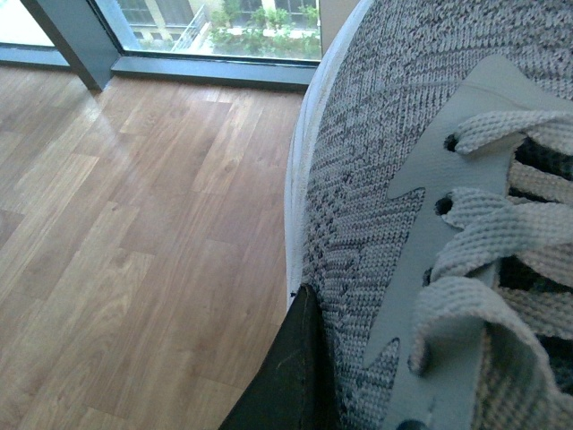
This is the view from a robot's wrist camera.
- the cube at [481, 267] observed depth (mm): Not visible
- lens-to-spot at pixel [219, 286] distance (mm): 735
